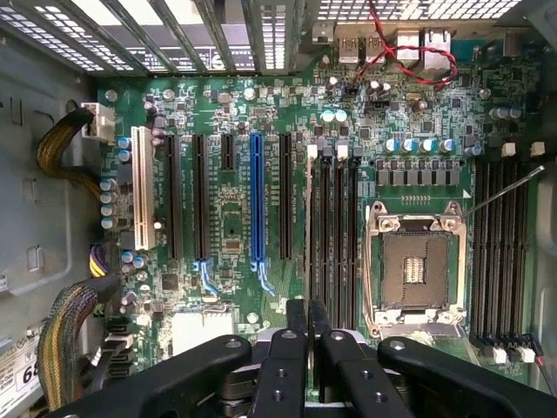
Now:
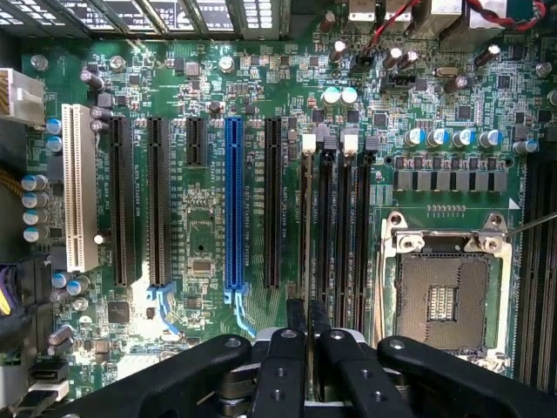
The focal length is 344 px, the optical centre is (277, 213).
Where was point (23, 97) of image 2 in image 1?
[105, 122]
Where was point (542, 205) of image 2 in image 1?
[488, 193]
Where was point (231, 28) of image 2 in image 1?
[252, 67]
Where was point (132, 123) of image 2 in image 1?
[180, 138]
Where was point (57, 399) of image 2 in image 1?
[126, 346]
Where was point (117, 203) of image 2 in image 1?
[170, 198]
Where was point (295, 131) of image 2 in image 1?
[301, 143]
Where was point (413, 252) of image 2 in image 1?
[392, 232]
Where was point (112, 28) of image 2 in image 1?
[165, 68]
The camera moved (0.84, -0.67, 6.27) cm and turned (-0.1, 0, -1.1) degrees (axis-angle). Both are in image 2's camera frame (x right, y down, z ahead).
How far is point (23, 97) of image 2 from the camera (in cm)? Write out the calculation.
Match in image 1: (105, 122)
Lens distortion: small
Corrected for the turn = (105, 122) rotated by (0.1, 0, 1.1) degrees = (107, 118)
Disparity in x = 107 − 23 = 84 px
Pixels from centre = 107 − 277 = -170 px
Depth = (focal length × move right − pixels from centre × move ahead) ÷ disparity = (344 × 0.84 − (-170) × 6.27) ÷ 84 = (288.96 − (-1065.9)) ÷ 84 = 1354.86 ÷ 84 = 16.1 cm
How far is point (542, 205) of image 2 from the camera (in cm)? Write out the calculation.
Match in image 1: (488, 193)
Lens distortion: small
Corrected for the turn = (488, 193) rotated by (0.1, 0, 1.1) degrees = (488, 196)
Disparity in x = 488 − 542 = -54 px
Pixels from centre = 488 − 277 = 211 px
Depth = (focal length × move right − pixels from centre × move ahead) ÷ disparity = (344 × 0.84 − 211 × 6.27) ÷ (-54) = (288.96 − 1322.97) ÷ (-54) = -1034.01 ÷ (-54) = 19.1 cm
